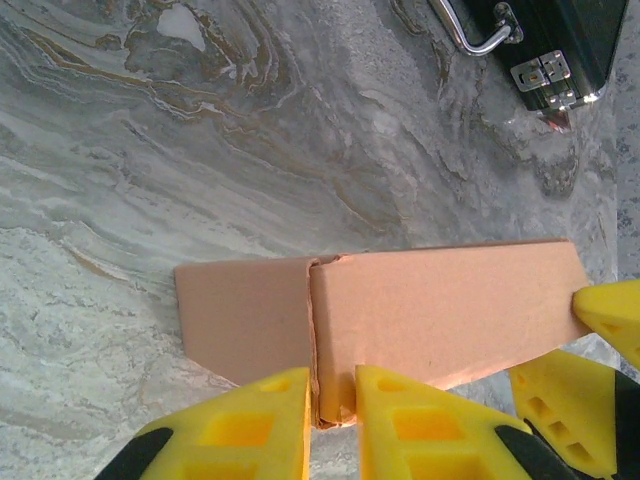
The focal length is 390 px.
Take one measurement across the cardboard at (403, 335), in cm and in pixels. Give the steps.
Physical size ≈ 16.7 cm
Edge pixels: (186, 350), (582, 324)
Apparent size = √((582 - 186)² + (350 - 324)²) = 397 px
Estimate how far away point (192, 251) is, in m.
0.18
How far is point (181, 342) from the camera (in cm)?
17.1
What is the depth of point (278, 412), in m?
0.07
